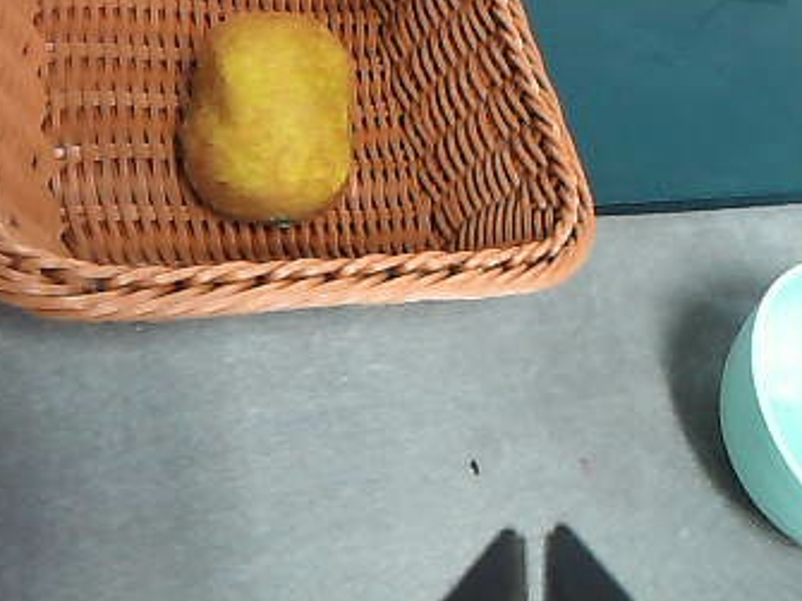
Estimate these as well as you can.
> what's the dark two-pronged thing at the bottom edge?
the gripper's fingertips
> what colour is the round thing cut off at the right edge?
light mint green
> Which sits closer to the camera, the yellowish fruit at (x=269, y=118) or the item at (x=712, y=58), in this frame?
the yellowish fruit
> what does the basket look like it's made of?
woven wicker or rattan-like strands
> 2.6 centimeters of clearance, enough for the yellowish fruit at (x=269, y=118)? (Y/N)
N
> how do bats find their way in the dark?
Many bats use echolocation, making high-pitched calls and listening for the echoes.
> how far away is the yellowish fruit at (x=269, y=118) from the item at (x=712, y=58)
(Unit: cm)
about 27.0 centimeters
